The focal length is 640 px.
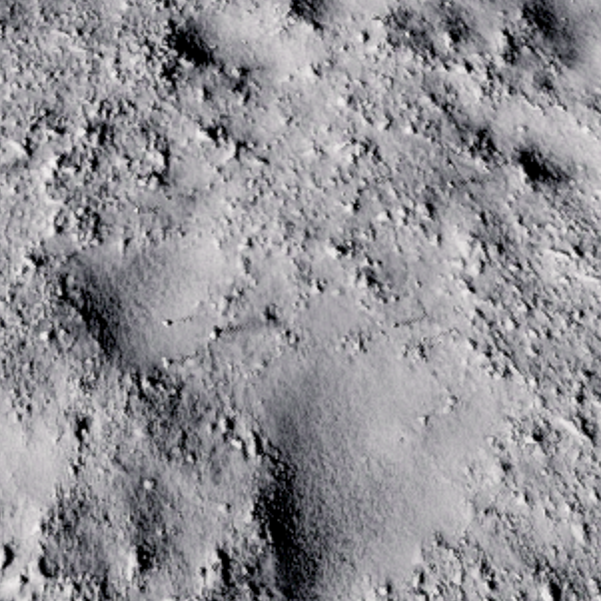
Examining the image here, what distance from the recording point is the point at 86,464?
375 centimetres

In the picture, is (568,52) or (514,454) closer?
(514,454)

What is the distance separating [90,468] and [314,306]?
1547mm

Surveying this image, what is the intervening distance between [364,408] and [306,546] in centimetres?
78

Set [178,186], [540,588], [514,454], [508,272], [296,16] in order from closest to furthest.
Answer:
[540,588], [514,454], [508,272], [178,186], [296,16]

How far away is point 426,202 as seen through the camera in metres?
4.27

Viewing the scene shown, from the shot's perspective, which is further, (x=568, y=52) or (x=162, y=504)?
(x=568, y=52)

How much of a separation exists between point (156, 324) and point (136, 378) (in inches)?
13.4

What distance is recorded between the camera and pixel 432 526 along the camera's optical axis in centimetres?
357

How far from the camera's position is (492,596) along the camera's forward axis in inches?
135

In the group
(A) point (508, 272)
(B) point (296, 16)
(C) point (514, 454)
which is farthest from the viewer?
(B) point (296, 16)

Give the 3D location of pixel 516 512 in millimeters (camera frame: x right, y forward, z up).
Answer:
(1186, 3574, -1131)

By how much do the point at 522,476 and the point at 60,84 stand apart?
13.7 feet

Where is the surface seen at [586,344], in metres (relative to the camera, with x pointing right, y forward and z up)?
(1.76, 3.88, -0.26)

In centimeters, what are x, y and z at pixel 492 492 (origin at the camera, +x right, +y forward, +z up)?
(107, 362, -104)

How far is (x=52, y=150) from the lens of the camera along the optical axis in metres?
4.56

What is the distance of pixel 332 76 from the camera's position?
4.68 meters

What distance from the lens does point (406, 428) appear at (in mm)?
3752

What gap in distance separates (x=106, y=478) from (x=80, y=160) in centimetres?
216

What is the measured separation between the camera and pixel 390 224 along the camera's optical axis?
4.22m

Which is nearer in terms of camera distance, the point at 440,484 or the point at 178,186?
the point at 440,484

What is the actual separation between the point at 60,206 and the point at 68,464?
5.56 ft

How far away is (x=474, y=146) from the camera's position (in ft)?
14.5
